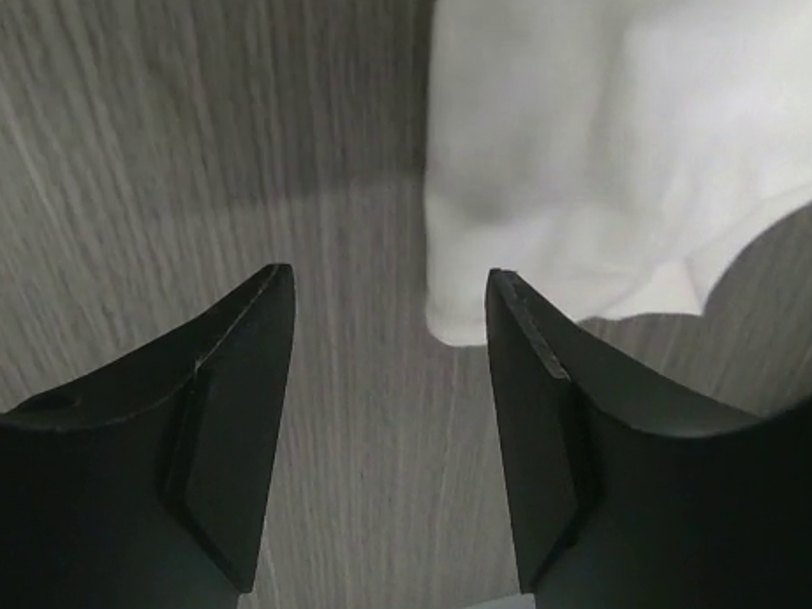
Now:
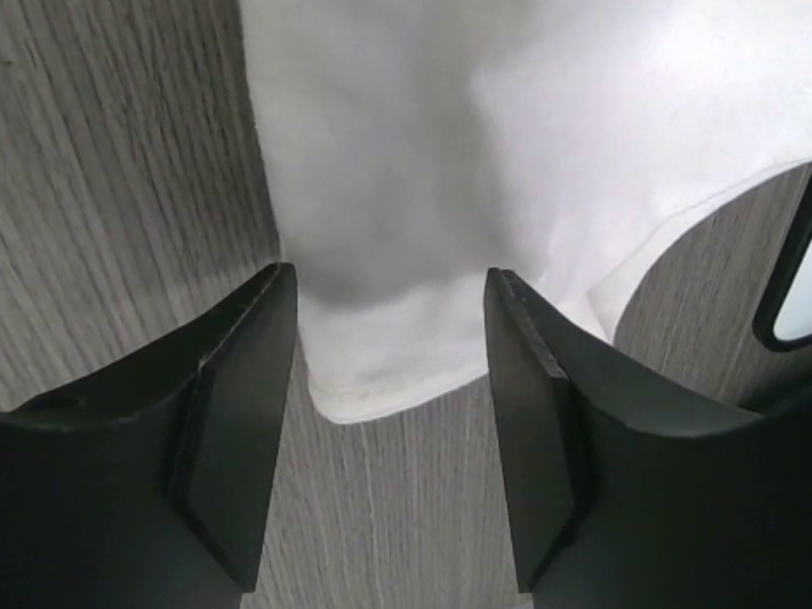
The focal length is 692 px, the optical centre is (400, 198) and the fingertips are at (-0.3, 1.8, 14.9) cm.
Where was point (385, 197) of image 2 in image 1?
[525, 137]
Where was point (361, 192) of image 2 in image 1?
[506, 129]
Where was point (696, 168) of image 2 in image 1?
[806, 152]
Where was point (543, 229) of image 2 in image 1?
[656, 190]
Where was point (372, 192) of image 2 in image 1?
[515, 130]
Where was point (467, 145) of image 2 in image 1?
[608, 96]
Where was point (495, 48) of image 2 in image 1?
[651, 10]
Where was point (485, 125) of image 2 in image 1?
[621, 82]
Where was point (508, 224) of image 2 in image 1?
[626, 179]
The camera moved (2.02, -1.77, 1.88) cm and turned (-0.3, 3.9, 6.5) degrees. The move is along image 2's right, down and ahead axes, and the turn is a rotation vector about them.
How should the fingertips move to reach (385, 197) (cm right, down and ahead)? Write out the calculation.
Same point in image 1: (525, 137)
Lens distortion: small
With the camera's turn undone = (525, 137) rotated by (0.3, -3.9, -6.5) degrees = (469, 123)
Shift in x = 469 − 385 = 84 px
Pixels from centre = 469 − 400 = 69 px
Depth = (focal length × move right − pixels from centre × move ahead) ÷ shift = (692 × 2.02 − 69 × 1.88) ÷ 84 = (1397.84 − 129.72) ÷ 84 = 1268.12 ÷ 84 = 15.1 cm
Right of the camera = (x − centre x) × depth ÷ focal length = (385 − 400) × 15.1 ÷ 692 = -0.3 cm
Down from the camera = (y − centre y) × depth ÷ focal length = (197 − 198) × 15.1 ÷ 692 = 0.0 cm
Offset = (right, down, depth) − fingertips = (-0.3, 0.0, 15.1) − (-0.3, 1.8, 14.9) = (0.0, -1.8, 0.2) cm
Would the fingertips close on that exact spot? maybe
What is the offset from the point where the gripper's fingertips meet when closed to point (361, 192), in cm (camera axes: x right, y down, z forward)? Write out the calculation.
Same point in image 1: (506, 129)
Lens distortion: small
With the camera's turn undone = (506, 129) rotated by (0.3, -3.9, -6.5) degrees = (450, 117)
Shift in x = 450 − 361 = 89 px
Pixels from centre = 450 − 400 = 50 px
Depth = (focal length × move right − pixels from centre × move ahead) ÷ shift = (692 × 2.02 − 50 × 1.88) ÷ 89 = (1397.84 − 94) ÷ 89 = 1303.84 ÷ 89 = 14.6 cm
Right of the camera = (x − centre x) × depth ÷ focal length = (361 − 400) × 14.6 ÷ 692 = -0.8 cm
Down from the camera = (y − centre y) × depth ÷ focal length = (192 − 198) × 14.6 ÷ 692 = -0.1 cm
Offset = (right, down, depth) − fingertips = (-0.8, -0.1, 14.6) − (-0.3, 1.8, 14.9) = (-0.5, -1.9, -0.3) cm
Would the fingertips close on that exact spot? maybe
